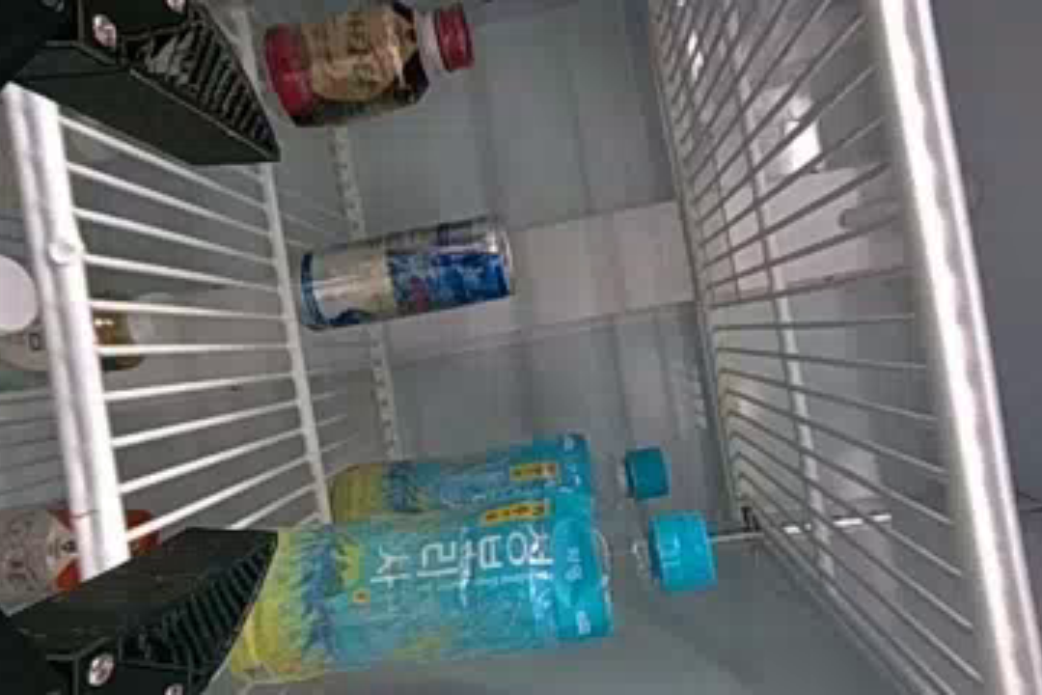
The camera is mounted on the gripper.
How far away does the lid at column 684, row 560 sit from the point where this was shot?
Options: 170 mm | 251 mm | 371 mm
251 mm
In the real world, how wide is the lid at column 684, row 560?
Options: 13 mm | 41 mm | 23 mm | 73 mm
23 mm
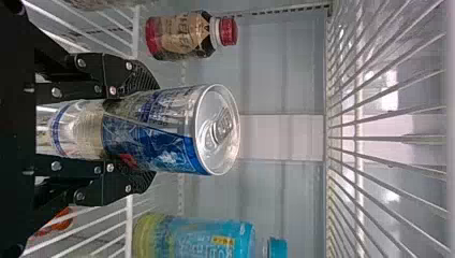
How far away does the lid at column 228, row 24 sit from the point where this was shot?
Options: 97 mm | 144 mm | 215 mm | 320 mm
320 mm
